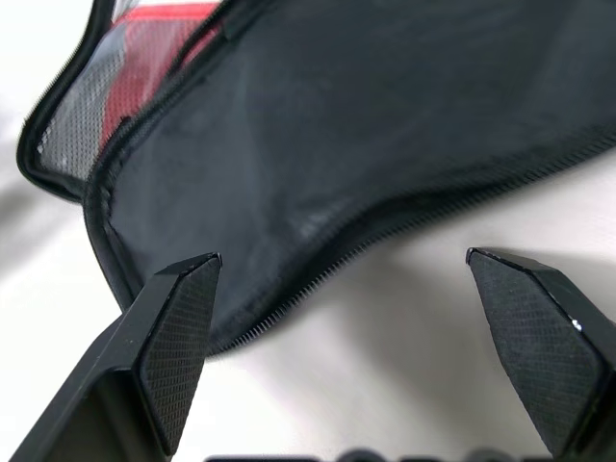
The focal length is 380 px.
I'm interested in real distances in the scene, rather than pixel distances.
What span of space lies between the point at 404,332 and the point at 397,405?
20mm

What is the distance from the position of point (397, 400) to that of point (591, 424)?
1.95 inches

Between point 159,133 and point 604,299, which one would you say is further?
point 159,133

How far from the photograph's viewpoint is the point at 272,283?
12.3 cm

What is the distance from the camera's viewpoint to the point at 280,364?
0.401 feet

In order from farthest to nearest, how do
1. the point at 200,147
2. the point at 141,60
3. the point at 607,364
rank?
the point at 141,60 → the point at 200,147 → the point at 607,364

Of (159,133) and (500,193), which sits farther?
(159,133)

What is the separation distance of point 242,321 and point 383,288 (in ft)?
0.16

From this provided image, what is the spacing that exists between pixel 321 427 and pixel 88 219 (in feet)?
0.46

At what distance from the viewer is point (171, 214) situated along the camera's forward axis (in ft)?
0.52

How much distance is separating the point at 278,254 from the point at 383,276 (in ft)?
0.11

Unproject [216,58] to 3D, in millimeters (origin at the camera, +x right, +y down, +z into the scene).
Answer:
(-40, -79, 171)

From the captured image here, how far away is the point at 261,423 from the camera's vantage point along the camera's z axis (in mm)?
117

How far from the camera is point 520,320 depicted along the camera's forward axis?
0.08 m

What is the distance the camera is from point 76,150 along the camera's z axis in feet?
0.74

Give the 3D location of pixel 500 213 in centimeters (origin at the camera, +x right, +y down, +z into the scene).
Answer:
(5.5, -0.5, 10.6)

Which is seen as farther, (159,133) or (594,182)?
(159,133)

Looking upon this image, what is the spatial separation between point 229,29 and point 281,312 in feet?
0.44

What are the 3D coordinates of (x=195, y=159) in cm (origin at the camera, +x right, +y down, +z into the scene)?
(-4.5, -3.0, 15.8)

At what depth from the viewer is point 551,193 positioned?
103mm

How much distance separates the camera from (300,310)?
4.92 inches

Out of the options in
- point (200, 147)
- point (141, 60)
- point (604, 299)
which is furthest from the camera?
point (141, 60)

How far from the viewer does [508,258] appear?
0.09m
